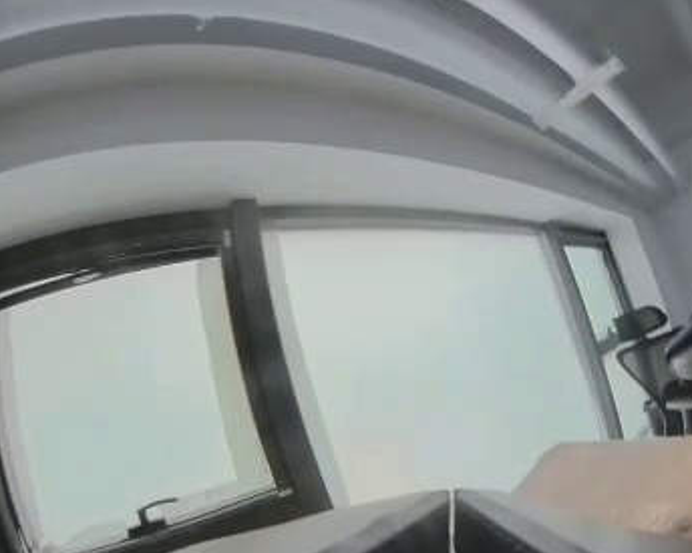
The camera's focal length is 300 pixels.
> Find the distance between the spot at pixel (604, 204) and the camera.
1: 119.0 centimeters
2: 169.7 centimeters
2
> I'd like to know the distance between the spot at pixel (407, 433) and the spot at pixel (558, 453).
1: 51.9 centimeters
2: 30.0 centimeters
1
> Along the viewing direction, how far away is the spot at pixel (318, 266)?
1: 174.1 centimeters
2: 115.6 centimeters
2
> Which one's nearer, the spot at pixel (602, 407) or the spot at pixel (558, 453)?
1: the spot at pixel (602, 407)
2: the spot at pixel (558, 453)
2
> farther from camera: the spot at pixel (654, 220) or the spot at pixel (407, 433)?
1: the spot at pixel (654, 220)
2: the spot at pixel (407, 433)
1
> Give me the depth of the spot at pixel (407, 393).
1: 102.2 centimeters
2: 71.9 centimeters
1
